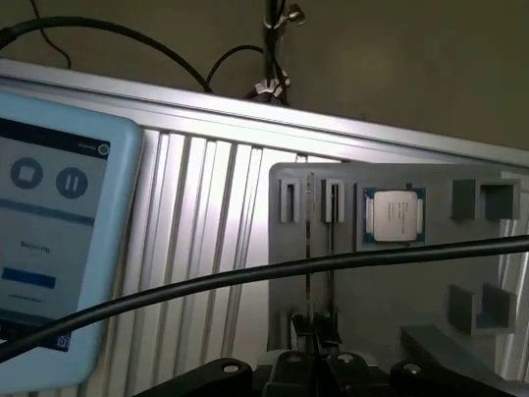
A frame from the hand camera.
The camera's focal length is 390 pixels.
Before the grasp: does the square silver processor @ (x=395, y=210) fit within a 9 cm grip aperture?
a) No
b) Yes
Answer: b
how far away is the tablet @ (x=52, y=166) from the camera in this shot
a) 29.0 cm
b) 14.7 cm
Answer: a
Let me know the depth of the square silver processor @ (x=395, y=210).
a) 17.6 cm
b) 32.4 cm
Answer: b
